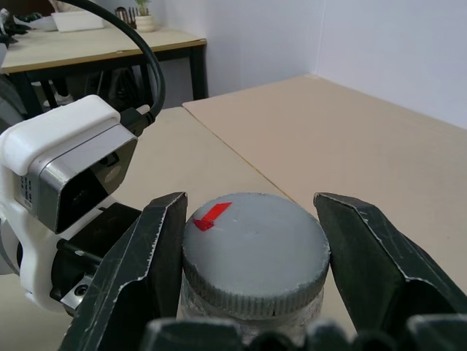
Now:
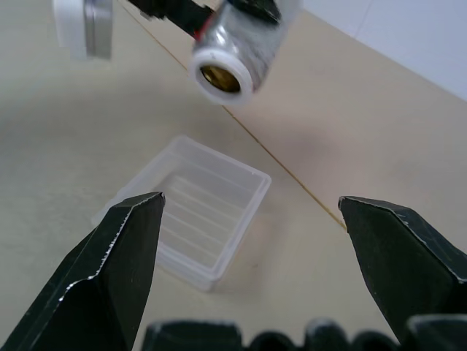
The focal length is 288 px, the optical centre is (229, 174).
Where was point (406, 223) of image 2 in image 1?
on the gripper
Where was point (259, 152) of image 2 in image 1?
hidden
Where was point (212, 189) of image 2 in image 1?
out of view
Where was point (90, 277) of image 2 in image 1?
on the gripper
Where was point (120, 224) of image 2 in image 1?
on the gripper
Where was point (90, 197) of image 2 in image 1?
out of view
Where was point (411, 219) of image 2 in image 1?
on the gripper
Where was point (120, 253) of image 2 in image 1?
on the gripper
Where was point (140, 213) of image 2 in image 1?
on the gripper
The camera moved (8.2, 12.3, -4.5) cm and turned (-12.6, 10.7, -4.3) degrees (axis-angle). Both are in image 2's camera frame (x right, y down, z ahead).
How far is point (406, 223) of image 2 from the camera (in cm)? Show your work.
Match in image 1: it moves with the camera, so can't triangulate
Depth ≈ 7.0 cm
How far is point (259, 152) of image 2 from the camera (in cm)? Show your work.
Match in image 1: hidden, so can't triangulate
Depth ≈ 35.8 cm
